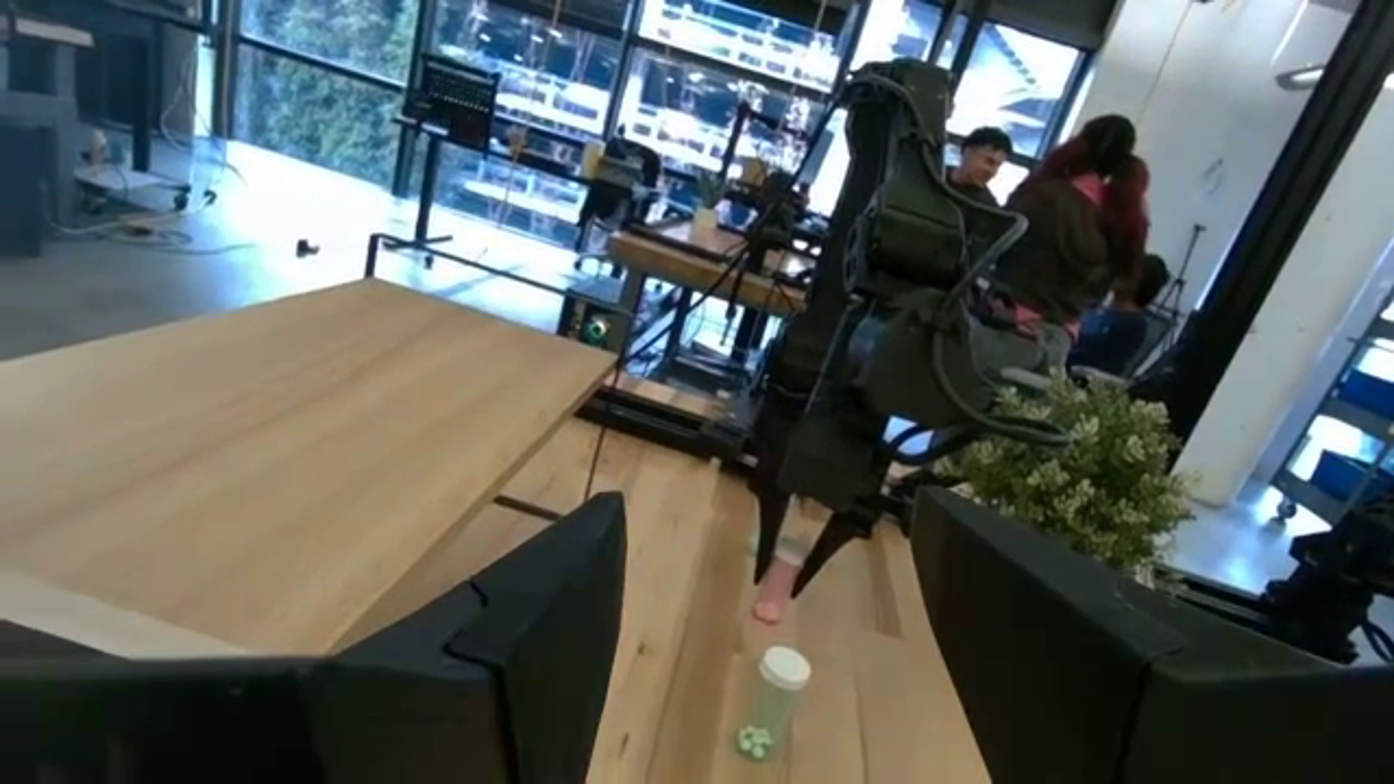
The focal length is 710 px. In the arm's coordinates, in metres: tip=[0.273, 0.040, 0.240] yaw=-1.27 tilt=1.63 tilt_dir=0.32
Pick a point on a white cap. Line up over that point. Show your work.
White cap: pixel (787, 671)
Where the gripper would land: below the picture
Error right in the picture ≈ 0.091 m
Error up in the picture ≈ 0.224 m
Picture right, in the arm's axes = (cos(yaw), sin(yaw)) = (cos(-1.27), sin(-1.27)) = (0.296, -0.955)
Picture up, in the arm's axes = (-sin(yaw), cos(yaw)) = (0.955, 0.296)
Move = error right * picture right + error up * picture up = 0.091 * (0.296, -0.955) + 0.224 * (0.955, 0.296) = (0.241, -0.021) m
Goal = tip + move = (0.273, 0.040) + (0.241, -0.021) = (0.514, 0.019) m
Distance to move = sqrt(0.241^2 + (-0.021)^2) = 0.242 m
Lined up already (within 0.02 m)? 0.242 >= 0.02, so no
